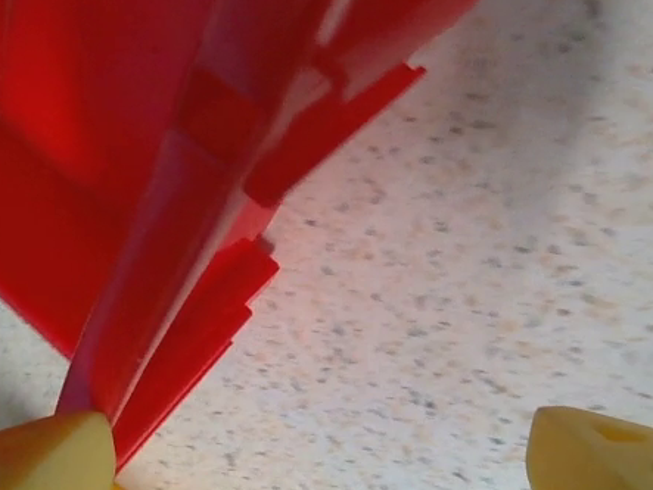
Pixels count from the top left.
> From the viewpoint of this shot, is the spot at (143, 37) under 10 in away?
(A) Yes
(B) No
(A) Yes
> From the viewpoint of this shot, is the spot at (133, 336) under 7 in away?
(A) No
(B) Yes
(B) Yes
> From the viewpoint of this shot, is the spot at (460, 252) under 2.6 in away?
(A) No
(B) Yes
(A) No
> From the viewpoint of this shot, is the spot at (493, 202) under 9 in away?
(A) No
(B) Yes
(B) Yes
